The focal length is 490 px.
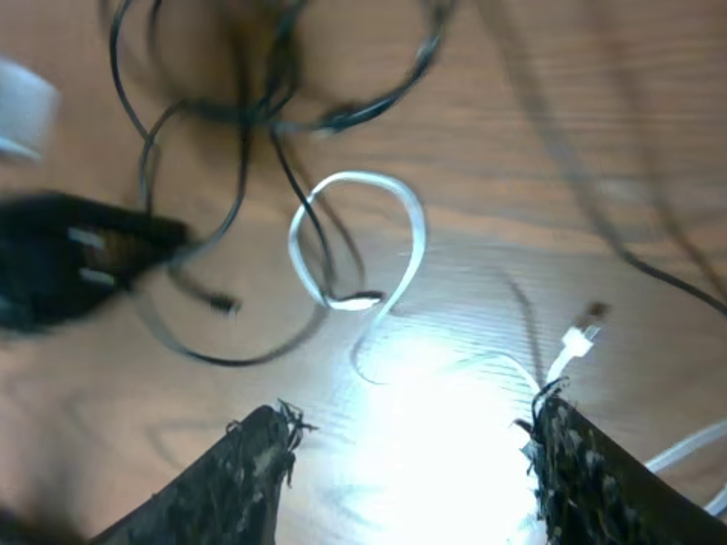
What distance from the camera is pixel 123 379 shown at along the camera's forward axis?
1.601ft

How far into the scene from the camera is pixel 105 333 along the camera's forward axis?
48.7cm

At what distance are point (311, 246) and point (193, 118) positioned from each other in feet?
0.473

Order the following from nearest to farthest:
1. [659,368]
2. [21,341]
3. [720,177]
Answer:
[720,177] < [659,368] < [21,341]

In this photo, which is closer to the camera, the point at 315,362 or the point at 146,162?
the point at 315,362

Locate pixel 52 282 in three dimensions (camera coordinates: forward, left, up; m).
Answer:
(0.244, 0.147, -0.005)

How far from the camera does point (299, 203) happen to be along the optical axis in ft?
1.238

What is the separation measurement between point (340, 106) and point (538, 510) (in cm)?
32.0

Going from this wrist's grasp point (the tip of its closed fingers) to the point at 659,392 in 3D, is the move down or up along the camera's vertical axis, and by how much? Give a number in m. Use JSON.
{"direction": "down", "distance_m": 0.041}

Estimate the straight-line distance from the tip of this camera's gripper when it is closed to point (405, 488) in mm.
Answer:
317

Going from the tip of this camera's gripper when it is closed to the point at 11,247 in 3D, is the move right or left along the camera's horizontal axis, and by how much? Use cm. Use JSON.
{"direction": "left", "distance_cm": 16.3}

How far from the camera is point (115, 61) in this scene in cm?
42.7

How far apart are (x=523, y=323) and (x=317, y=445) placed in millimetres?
200

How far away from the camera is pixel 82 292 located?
0.850 feet

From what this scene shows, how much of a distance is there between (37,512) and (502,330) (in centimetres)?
57.7

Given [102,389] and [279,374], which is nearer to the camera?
[279,374]

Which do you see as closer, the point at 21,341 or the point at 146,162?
the point at 146,162

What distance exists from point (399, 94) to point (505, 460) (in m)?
0.267

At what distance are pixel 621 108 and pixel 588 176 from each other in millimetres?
43

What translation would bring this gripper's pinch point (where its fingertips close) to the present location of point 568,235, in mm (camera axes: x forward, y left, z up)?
(207, -123, 58)

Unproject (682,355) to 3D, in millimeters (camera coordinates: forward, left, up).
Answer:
(285, -195, -51)

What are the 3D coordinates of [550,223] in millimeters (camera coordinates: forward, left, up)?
(305, -120, 31)

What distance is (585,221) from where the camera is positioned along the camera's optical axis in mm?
296

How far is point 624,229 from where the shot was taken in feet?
0.944

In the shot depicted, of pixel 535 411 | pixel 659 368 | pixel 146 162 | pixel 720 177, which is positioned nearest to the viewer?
pixel 720 177

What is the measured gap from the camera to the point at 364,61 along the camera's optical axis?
338mm

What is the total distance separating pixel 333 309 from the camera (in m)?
0.380
